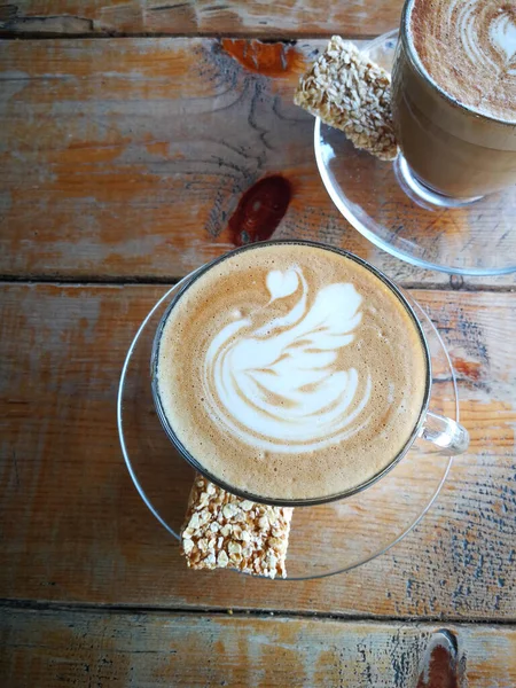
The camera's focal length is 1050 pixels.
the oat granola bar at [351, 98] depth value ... 435 millimetres.
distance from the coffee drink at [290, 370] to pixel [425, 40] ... 135 millimetres.
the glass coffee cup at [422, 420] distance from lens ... 375 millimetres.
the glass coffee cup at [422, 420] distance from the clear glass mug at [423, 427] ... 16 millimetres.
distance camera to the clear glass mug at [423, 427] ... 390 millimetres.
